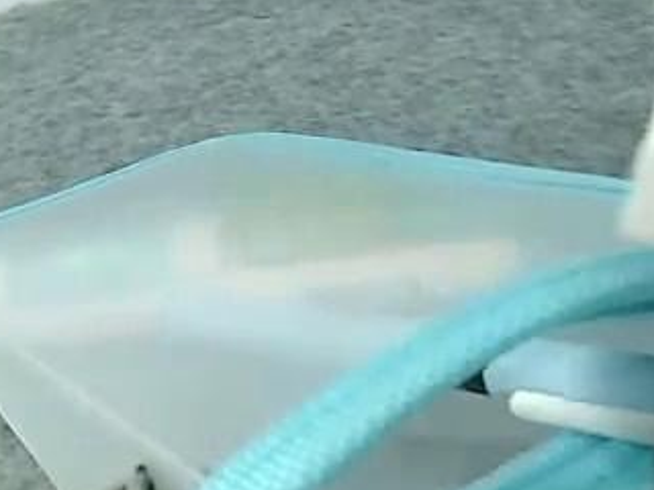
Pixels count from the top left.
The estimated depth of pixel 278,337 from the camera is 21 centimetres.
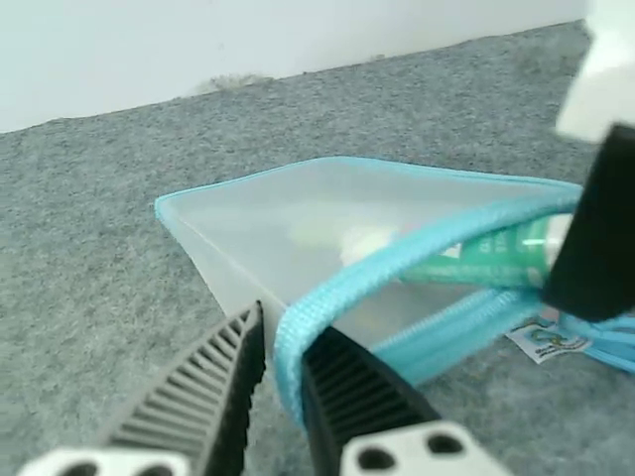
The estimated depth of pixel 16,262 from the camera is 25 centimetres.
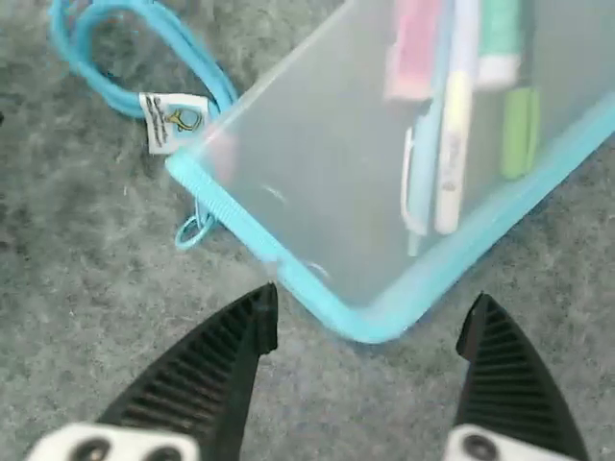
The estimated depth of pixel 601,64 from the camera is 22 centimetres.
